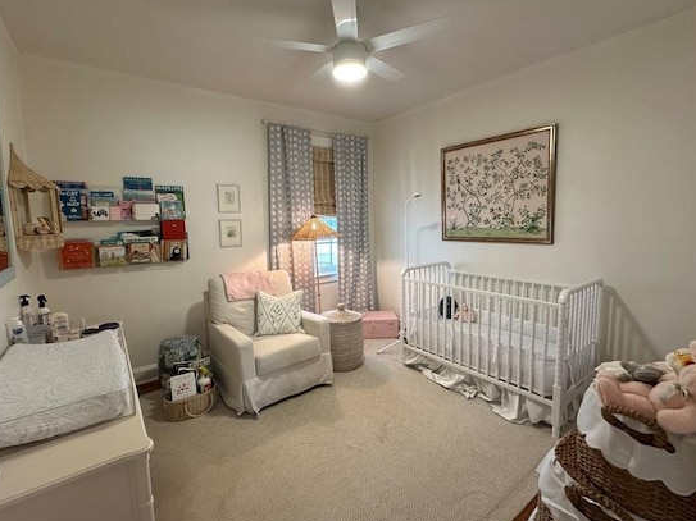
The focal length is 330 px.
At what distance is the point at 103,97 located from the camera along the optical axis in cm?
241

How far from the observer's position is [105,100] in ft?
7.95

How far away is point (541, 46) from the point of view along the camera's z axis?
2304mm

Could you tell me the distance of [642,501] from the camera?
0.95 meters

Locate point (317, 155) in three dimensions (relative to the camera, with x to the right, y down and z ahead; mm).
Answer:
(-347, -1162, 3625)

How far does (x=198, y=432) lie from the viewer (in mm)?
2141

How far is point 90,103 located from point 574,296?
365 centimetres

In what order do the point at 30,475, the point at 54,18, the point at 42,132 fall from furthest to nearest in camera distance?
the point at 42,132 → the point at 54,18 → the point at 30,475

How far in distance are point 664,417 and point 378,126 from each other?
3.73 meters

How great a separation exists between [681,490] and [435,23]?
1.88 metres

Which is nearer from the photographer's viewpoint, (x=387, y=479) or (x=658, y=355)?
(x=387, y=479)

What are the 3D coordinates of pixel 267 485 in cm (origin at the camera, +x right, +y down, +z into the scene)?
(-42, 115, 172)

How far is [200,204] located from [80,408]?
7.24ft

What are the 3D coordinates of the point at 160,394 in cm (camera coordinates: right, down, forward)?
(-149, 106, 261)

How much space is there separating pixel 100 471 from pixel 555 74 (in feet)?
11.1

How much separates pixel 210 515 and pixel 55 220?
1964 millimetres

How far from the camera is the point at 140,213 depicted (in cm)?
260

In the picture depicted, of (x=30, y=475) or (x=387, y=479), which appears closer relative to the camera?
(x=30, y=475)

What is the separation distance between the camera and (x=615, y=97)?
2.29 metres

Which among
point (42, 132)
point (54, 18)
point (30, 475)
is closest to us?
point (30, 475)

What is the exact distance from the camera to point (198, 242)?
2933 mm

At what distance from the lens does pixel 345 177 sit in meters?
3.82

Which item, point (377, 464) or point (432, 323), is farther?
point (432, 323)
